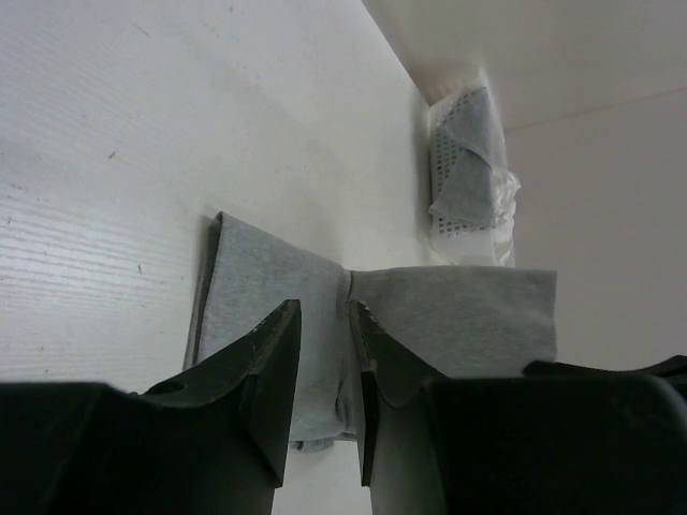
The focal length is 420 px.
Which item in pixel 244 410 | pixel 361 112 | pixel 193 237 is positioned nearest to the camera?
pixel 244 410

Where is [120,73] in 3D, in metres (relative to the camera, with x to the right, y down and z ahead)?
(-0.124, -0.110, 0.239)

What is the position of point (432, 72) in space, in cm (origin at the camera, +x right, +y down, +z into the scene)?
(17.0, -33.6, 73.2)

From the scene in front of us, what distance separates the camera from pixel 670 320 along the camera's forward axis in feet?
2.252

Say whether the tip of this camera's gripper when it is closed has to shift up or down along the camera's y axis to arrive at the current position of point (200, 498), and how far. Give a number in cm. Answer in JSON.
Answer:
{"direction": "down", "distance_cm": 1.7}

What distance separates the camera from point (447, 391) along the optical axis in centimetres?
3.6

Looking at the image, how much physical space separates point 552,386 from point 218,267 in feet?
0.868

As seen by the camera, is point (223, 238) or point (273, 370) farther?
point (223, 238)

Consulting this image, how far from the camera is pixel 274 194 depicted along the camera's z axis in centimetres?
35.2

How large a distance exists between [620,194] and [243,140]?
745mm

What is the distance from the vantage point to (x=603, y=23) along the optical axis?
0.613 meters

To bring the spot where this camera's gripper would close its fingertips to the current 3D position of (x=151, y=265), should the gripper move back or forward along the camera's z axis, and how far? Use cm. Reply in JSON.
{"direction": "forward", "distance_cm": 9.6}

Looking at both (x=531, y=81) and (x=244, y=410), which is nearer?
(x=244, y=410)

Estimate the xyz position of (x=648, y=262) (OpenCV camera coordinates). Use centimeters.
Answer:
(54.5, -0.2, 71.9)

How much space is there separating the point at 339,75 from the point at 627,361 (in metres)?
0.664

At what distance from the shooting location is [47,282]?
0.197 metres

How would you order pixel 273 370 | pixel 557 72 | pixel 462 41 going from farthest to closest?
pixel 557 72 > pixel 462 41 > pixel 273 370

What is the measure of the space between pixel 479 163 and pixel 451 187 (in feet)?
0.176

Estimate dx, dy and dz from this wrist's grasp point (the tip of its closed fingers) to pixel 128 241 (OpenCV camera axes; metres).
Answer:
(-0.112, -0.029, 0.085)

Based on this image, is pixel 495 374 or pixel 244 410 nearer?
pixel 244 410

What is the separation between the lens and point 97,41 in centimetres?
22.9

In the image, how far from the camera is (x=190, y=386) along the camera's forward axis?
0.074m

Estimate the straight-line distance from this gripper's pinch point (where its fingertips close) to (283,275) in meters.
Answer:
0.202

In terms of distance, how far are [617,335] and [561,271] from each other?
143mm

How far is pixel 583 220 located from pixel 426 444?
884mm

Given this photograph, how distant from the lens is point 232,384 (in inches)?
2.98

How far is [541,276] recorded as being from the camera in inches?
12.64
